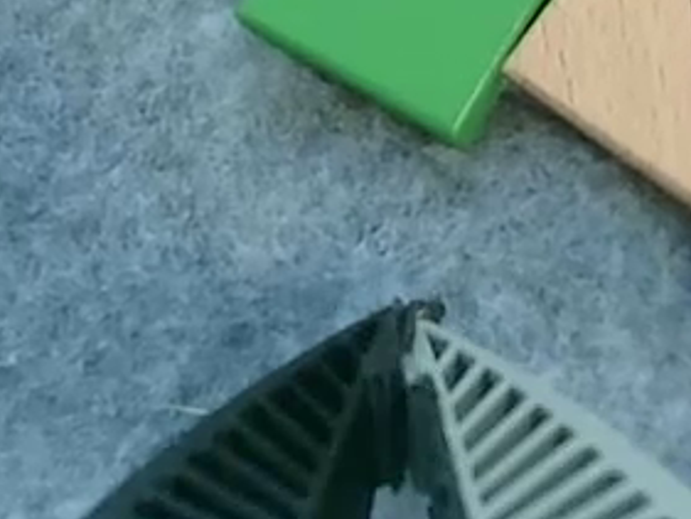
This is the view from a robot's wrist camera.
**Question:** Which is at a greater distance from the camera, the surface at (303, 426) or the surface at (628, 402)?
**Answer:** surface at (628, 402)

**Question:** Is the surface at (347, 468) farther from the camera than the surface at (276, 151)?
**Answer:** no

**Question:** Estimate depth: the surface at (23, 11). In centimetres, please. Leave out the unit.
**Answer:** 17.5

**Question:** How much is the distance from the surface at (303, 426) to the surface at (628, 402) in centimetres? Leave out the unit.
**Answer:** 4.7

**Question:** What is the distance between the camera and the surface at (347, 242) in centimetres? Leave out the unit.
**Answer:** 15.4

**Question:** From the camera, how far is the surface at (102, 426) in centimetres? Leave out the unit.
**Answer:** 16.2

